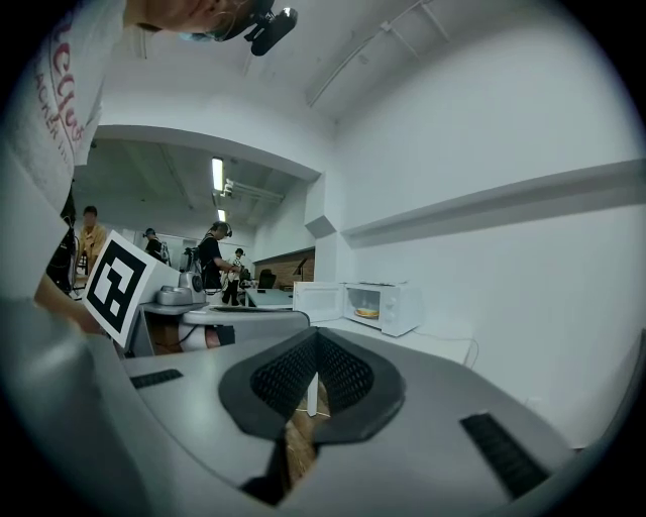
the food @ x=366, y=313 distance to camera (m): 0.88
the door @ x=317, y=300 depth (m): 0.93
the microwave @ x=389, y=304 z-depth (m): 0.70
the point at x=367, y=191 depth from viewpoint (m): 1.20
